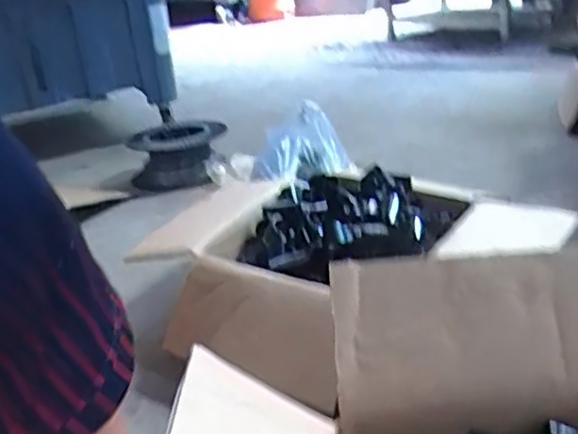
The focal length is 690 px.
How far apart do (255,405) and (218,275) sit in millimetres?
352

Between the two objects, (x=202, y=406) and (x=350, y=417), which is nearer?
(x=202, y=406)

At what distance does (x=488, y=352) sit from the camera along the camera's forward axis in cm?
58.6

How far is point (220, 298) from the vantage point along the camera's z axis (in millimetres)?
864

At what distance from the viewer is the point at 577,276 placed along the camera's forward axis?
0.619m

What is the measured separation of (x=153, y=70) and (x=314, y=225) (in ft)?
4.399

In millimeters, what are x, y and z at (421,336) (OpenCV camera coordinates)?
(115, 104, 599)

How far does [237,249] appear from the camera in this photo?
1.059 metres

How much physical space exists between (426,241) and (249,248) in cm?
26.8

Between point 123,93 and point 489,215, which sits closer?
point 489,215

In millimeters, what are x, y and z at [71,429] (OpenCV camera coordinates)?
(-88, 86, 278)

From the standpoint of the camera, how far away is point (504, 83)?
7.138 ft

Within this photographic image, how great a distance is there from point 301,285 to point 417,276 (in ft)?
0.778

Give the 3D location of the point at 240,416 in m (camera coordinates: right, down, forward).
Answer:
(-0.036, 0.150, 0.517)

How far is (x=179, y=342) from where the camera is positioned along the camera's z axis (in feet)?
2.864

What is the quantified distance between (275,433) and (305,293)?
0.303m

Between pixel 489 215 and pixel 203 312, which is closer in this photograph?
pixel 203 312

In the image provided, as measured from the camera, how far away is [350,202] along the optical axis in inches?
39.83

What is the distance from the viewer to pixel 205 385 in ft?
1.740

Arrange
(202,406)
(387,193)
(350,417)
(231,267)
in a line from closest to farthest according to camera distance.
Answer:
(202,406), (350,417), (231,267), (387,193)

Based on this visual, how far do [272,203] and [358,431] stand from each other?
1.844ft

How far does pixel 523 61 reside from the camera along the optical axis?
2.062 metres

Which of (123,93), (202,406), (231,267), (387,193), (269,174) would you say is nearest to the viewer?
(202,406)
